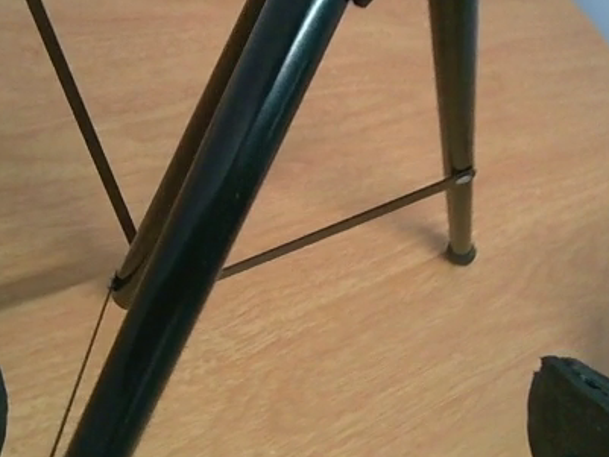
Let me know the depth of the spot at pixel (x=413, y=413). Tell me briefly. 341 millimetres or so.
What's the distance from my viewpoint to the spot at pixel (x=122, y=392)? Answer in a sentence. It's roughly 112 millimetres from the lens.
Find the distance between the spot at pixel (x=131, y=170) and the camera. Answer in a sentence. The depth is 330 millimetres.
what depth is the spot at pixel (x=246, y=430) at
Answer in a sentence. Its depth is about 295 millimetres.
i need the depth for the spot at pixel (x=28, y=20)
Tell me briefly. Close to 345 millimetres.
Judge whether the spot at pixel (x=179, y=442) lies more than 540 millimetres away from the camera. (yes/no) no
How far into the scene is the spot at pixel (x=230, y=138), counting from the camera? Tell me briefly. Roughly 101 millimetres from the viewpoint.
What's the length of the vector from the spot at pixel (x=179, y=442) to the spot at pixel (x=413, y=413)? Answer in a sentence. I'd say 133 millimetres.
